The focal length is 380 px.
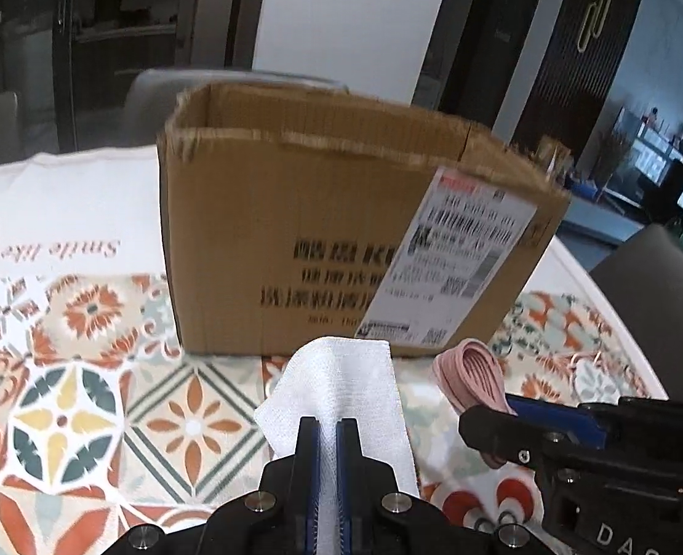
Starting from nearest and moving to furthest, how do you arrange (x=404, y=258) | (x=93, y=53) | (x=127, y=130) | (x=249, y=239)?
(x=249, y=239)
(x=404, y=258)
(x=127, y=130)
(x=93, y=53)

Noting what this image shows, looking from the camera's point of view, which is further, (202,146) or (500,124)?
(500,124)

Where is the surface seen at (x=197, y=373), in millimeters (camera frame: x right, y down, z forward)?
(-94, 61, 229)

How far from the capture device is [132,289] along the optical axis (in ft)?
0.896

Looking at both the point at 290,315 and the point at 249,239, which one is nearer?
the point at 249,239

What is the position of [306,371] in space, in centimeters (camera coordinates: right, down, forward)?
(-1.2, 3.3, 13.0)

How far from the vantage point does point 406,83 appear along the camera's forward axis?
1.257 m

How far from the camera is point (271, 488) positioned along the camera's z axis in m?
0.081

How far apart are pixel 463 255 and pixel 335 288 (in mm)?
78

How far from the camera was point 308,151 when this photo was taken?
161mm

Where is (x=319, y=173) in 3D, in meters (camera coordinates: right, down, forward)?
(-0.010, -0.048, 0.169)

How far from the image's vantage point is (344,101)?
0.924ft

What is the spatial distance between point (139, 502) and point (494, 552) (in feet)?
0.603

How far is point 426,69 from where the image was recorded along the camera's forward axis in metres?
3.168

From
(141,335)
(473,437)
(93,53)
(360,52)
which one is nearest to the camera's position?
(473,437)

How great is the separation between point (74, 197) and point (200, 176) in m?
0.330

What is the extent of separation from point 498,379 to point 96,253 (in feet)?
1.099

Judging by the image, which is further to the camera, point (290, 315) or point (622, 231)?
point (622, 231)

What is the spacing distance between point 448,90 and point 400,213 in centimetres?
348.4

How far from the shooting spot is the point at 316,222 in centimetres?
18.5

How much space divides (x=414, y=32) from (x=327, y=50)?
31.5 cm

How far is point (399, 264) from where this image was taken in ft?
0.695

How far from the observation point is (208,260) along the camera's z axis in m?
0.188
